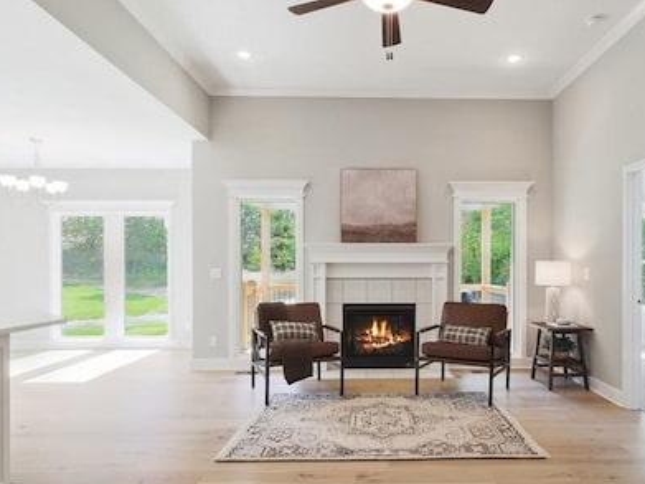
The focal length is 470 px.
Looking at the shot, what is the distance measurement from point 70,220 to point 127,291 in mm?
1392

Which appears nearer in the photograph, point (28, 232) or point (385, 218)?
point (385, 218)

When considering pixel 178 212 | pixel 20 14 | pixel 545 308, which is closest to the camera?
pixel 20 14

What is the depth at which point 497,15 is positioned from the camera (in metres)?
3.77

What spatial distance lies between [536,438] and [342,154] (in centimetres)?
369

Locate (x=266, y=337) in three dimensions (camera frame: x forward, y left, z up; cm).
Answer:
(435, 49, -89)

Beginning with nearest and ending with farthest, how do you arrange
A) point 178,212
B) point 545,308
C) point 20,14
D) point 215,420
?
point 20,14
point 215,420
point 545,308
point 178,212

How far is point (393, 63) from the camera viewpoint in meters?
4.77

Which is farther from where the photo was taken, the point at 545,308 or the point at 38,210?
the point at 38,210

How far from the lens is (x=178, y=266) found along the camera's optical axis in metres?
7.46

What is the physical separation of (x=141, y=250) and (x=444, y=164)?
4807 millimetres

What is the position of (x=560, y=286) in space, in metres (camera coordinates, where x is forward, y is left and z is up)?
(4.93, -2.67, -0.50)

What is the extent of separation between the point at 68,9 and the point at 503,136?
14.2 ft

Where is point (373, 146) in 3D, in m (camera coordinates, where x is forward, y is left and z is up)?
(5.55, -0.63, 1.11)

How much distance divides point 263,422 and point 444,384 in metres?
2.01

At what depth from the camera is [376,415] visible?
3694 mm

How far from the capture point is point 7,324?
99.2 inches

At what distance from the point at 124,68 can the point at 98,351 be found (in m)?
4.75

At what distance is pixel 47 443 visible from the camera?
3408 millimetres

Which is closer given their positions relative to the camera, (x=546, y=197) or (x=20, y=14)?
(x=20, y=14)

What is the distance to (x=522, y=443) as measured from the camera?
2944mm

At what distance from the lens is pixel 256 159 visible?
5670 millimetres

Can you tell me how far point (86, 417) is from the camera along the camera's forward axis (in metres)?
3.98
